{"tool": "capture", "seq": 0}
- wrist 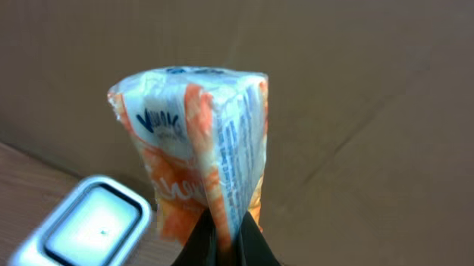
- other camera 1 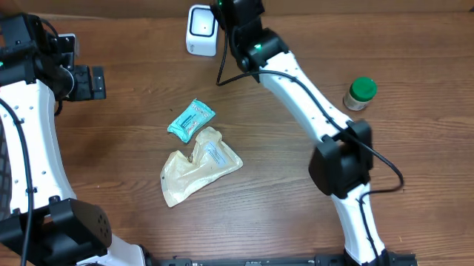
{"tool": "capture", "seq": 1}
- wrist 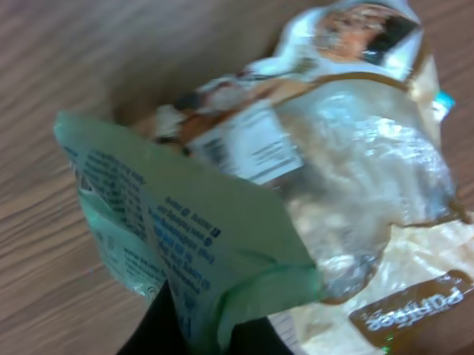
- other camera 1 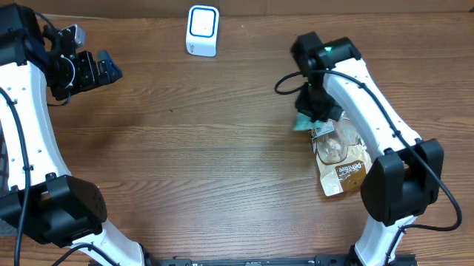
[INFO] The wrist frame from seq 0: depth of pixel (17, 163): 34cm
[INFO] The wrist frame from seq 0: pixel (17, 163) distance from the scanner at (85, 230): 19cm
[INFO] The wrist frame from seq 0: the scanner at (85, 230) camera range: 25cm
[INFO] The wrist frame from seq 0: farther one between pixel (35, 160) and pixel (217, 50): Pixel (35, 160)
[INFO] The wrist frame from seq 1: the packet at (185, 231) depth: 7cm
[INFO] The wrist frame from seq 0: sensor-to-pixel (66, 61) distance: 26cm
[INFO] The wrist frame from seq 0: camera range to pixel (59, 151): 35cm
